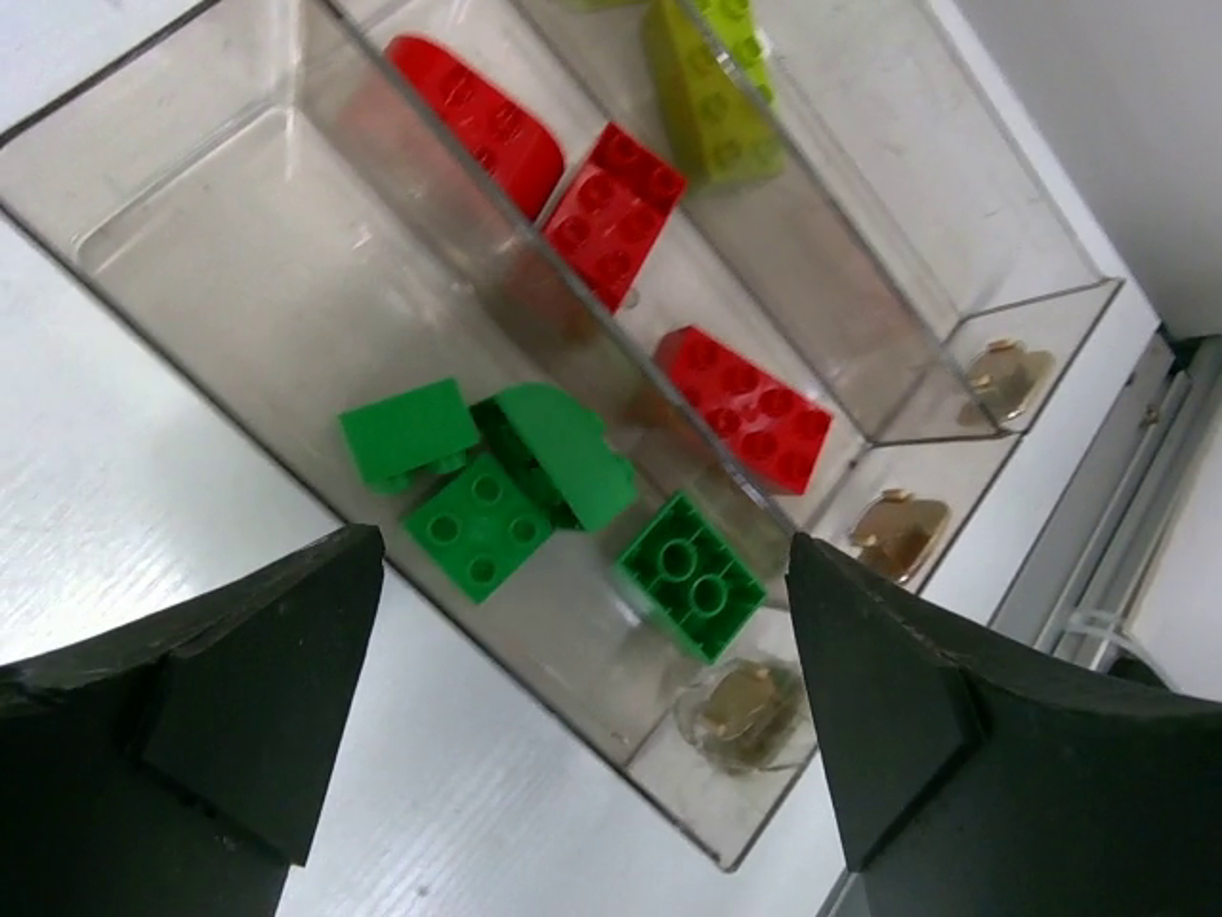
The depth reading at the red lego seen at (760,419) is 0.25 m.
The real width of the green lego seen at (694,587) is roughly 0.04 m.
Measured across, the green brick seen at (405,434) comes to 0.02 m.
